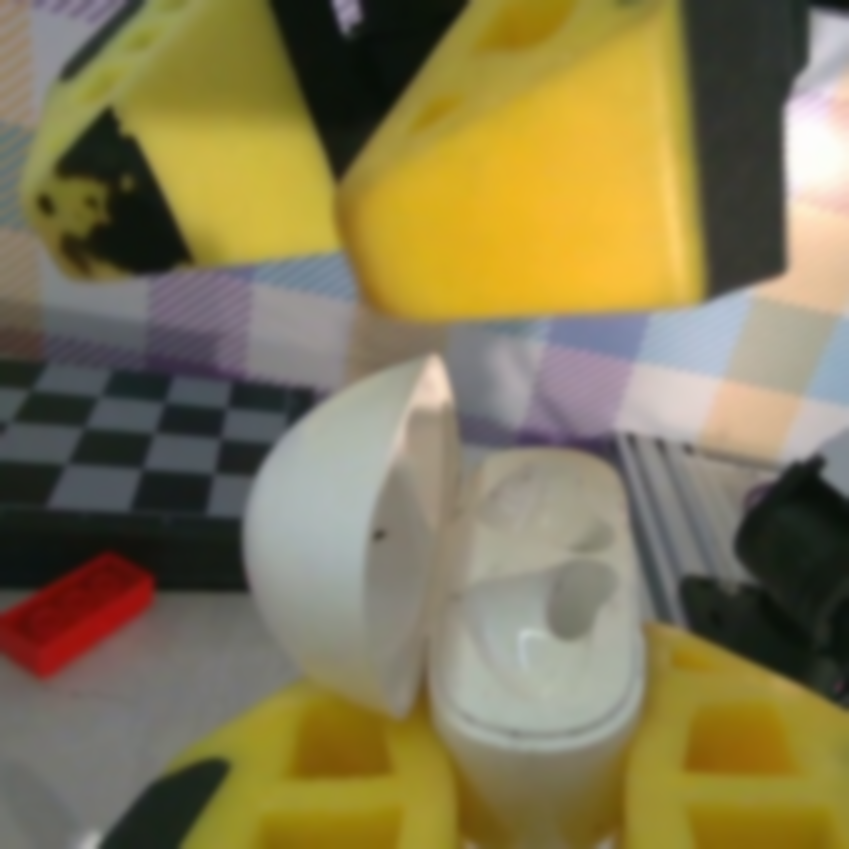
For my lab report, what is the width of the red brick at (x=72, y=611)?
3.7cm.
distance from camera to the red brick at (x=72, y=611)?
36.2cm.
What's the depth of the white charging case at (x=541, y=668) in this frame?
6.7cm.
